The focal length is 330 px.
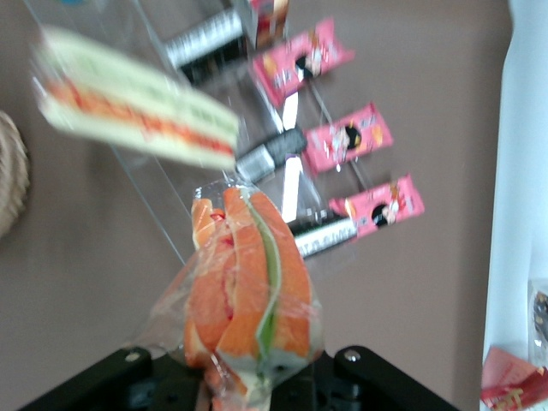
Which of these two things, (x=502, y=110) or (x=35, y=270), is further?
(x=502, y=110)

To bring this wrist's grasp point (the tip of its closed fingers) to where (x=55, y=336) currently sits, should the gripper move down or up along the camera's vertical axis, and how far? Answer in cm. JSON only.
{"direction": "down", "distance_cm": 11.6}

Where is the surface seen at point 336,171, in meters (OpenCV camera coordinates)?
(0.082, -0.049, 0.468)

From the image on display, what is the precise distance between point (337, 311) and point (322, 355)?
39.5 cm

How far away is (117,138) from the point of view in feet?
0.689

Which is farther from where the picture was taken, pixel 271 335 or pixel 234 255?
pixel 234 255

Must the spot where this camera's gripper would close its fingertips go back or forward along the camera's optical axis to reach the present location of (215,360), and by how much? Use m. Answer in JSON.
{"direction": "back", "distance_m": 0.054}

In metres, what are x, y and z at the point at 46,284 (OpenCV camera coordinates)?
(-0.296, 0.101, 0.418)

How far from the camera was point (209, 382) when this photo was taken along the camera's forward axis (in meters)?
0.098

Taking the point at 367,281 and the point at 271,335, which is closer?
the point at 271,335

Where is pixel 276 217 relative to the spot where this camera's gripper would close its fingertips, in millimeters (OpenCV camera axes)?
(9, -48, 3)

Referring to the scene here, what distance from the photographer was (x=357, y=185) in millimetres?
473

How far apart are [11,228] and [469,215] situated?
2.086 ft

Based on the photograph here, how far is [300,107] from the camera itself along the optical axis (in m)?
0.454

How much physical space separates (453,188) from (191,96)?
419 millimetres

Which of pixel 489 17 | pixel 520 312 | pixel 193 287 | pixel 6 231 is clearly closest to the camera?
pixel 193 287

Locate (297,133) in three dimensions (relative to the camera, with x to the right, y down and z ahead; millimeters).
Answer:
(19, -69, 311)

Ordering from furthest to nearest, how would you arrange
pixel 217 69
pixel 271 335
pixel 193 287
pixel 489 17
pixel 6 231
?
pixel 489 17 > pixel 6 231 > pixel 217 69 > pixel 193 287 > pixel 271 335

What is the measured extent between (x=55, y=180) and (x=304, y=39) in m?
0.354

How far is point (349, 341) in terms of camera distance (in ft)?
1.584

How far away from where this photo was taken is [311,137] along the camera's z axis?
392mm

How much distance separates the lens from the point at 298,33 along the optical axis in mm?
450

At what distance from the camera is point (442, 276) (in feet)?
1.645

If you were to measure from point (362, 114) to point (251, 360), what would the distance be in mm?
360

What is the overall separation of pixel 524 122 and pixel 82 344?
71.8cm

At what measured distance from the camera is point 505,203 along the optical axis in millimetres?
513

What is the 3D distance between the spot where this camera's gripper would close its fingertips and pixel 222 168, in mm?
160
